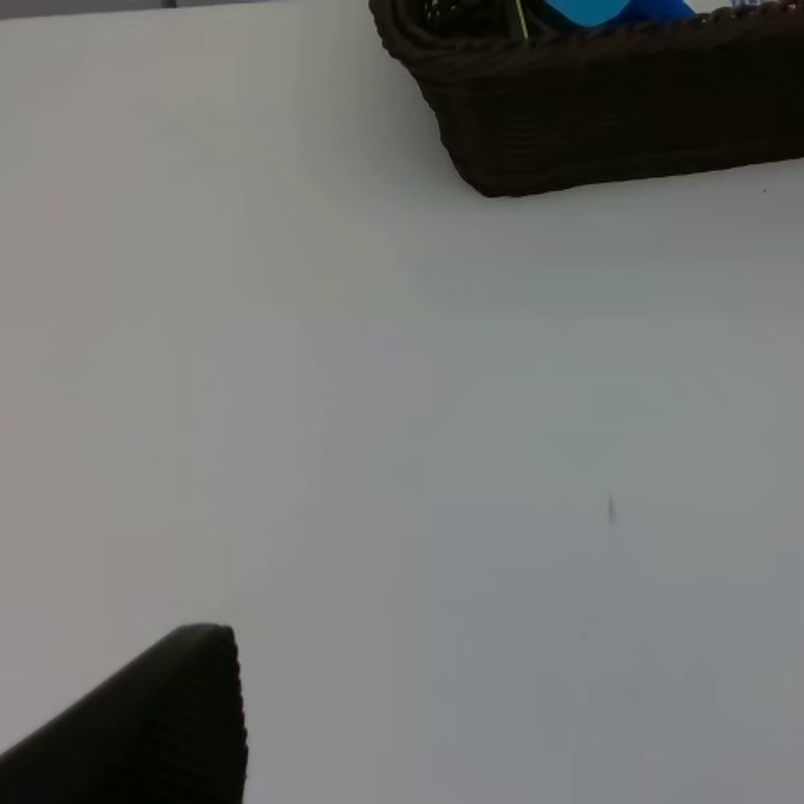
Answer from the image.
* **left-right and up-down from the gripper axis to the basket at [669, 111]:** Right by 5.9 centimeters, then up by 1.4 centimeters
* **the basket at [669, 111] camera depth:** 49.5 centimeters
